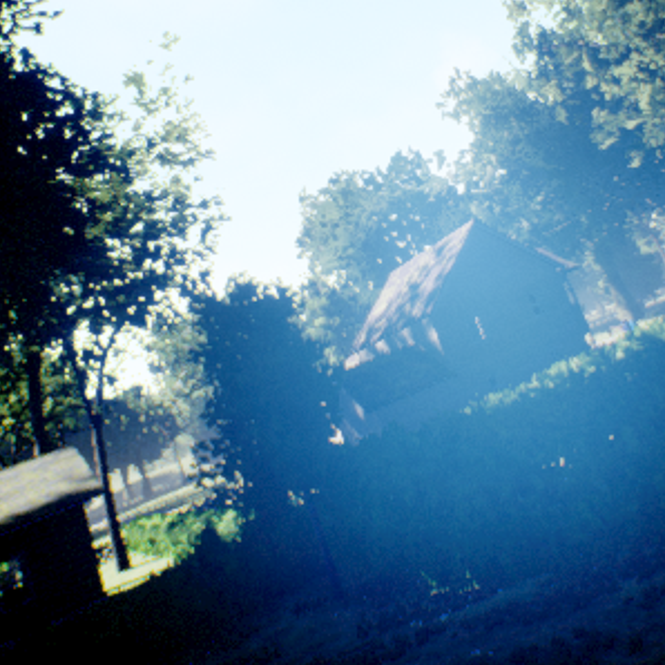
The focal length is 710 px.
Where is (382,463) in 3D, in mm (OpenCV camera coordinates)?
(1249, 2828, 17224)

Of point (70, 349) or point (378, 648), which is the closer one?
point (378, 648)

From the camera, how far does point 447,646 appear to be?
25.5ft

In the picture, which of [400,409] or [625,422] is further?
[400,409]

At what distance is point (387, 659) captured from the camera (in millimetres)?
8065

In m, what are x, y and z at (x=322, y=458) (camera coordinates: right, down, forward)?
(-0.13, 3.09, 19.83)

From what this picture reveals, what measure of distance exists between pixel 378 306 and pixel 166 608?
31262 millimetres

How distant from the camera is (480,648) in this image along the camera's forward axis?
6.82 m

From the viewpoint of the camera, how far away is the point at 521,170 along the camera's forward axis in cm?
7314

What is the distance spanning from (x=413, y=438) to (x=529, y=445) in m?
3.82

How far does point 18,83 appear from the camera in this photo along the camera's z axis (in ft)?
73.6

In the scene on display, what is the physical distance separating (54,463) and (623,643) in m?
30.7

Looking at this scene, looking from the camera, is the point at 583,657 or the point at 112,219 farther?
the point at 112,219

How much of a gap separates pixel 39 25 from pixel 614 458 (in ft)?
43.9

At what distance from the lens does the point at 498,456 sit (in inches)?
519

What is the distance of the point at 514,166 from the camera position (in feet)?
234

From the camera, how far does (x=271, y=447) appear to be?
747 inches

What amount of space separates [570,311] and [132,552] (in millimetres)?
33243

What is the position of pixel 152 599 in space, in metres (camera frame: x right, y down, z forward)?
(-4.47, 6.64, 21.30)

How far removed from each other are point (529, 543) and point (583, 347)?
33.3 m

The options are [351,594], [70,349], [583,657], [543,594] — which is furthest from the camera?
[70,349]

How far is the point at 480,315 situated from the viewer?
136ft

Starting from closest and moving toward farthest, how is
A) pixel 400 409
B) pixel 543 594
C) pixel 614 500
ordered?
pixel 543 594, pixel 614 500, pixel 400 409
